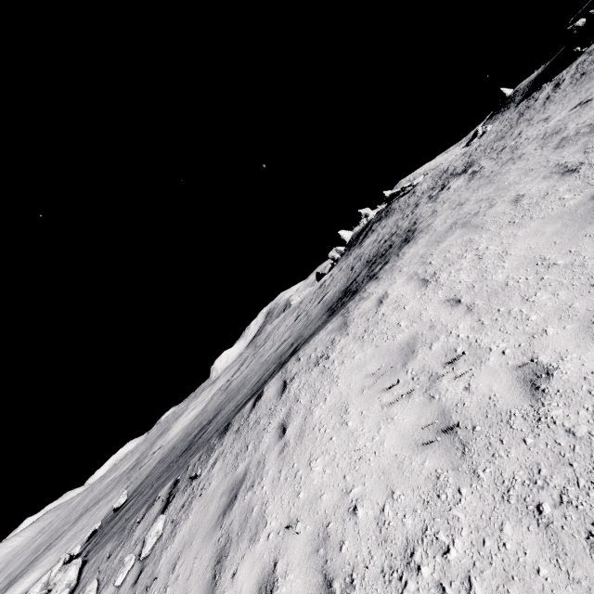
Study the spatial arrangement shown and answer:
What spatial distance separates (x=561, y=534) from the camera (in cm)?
231

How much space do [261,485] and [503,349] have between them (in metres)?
4.38

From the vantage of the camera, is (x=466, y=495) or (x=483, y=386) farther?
(x=483, y=386)

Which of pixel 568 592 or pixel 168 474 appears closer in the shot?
pixel 568 592

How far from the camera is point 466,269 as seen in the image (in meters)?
6.28

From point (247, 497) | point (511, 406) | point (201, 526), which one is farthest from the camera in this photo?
point (201, 526)

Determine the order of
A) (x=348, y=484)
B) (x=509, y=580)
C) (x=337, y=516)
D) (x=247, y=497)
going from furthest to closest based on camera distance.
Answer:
(x=247, y=497) → (x=348, y=484) → (x=337, y=516) → (x=509, y=580)

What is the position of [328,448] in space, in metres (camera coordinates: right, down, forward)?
(0.48, 2.36, 4.62)

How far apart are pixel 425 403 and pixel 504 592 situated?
6.78 ft

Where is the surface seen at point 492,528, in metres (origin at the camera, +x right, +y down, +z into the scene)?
(1.73, 2.05, 2.63)

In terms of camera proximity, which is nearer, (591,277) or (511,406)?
(511,406)

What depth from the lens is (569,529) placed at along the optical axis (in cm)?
231

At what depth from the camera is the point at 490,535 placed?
8.55 feet

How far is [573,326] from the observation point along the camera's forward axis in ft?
11.9

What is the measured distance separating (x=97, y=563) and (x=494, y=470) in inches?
396

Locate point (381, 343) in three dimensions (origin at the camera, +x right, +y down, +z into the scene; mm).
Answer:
(1715, 946, 5996)

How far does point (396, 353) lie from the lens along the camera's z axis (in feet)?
18.0

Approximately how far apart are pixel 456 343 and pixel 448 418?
138 centimetres

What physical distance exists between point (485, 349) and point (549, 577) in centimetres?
260

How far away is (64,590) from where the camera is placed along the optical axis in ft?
23.2

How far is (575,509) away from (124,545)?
9.34 metres

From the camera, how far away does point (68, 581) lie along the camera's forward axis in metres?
7.34

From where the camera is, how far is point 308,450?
15.9 feet
